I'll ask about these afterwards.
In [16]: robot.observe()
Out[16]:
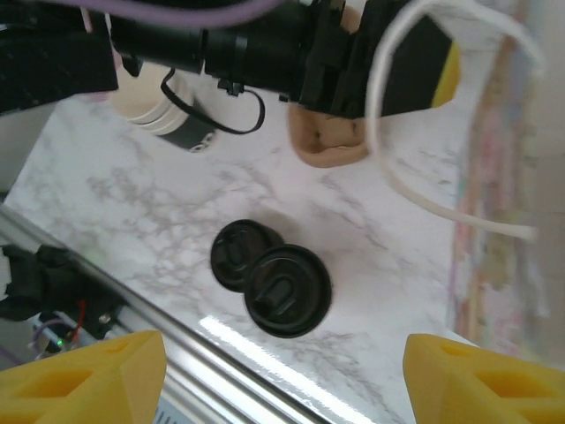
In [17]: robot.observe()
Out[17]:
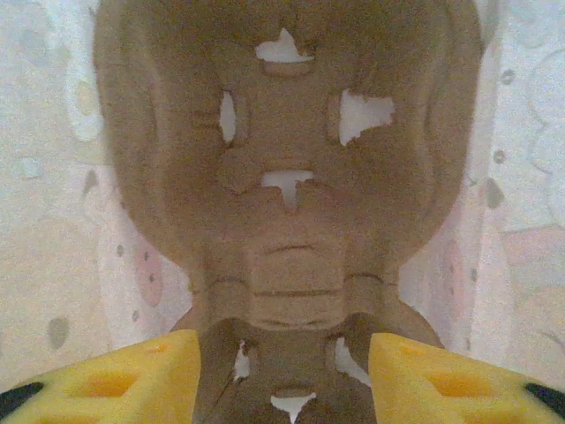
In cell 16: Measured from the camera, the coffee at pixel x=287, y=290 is 321 mm away.
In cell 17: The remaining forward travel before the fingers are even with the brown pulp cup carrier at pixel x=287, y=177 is 67 mm.
